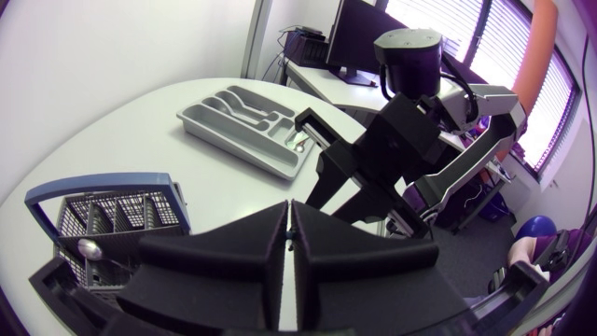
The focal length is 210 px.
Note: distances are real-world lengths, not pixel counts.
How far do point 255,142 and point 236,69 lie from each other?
2.881 feet

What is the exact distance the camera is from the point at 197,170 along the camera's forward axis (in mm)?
456

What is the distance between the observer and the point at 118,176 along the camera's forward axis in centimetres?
15.0

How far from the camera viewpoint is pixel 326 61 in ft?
3.729

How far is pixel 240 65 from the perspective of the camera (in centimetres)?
125.3

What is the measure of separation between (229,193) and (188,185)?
93 millimetres

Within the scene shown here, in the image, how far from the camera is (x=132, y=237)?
0.659 ft

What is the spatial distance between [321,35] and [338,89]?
1.444ft

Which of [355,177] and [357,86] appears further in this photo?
[357,86]

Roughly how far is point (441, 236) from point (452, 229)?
0.702ft

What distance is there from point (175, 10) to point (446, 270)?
226.3 centimetres

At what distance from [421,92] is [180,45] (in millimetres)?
908

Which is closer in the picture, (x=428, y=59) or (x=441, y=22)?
(x=428, y=59)

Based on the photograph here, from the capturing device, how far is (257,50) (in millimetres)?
884

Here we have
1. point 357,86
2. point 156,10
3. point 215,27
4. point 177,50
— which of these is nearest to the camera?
point 156,10

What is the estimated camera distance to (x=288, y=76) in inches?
55.94

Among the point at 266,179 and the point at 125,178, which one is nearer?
the point at 125,178

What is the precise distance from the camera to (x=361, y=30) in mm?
1061

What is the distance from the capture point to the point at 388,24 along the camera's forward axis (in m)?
1.094

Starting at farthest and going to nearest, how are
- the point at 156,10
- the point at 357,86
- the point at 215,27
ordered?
1. the point at 357,86
2. the point at 215,27
3. the point at 156,10

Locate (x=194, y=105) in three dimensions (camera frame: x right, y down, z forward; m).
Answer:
(-0.274, -0.134, 0.557)

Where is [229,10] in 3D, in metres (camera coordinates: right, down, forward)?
(-0.311, -0.726, 0.878)

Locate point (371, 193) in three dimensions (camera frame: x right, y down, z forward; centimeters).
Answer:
(6.6, 3.3, 16.0)
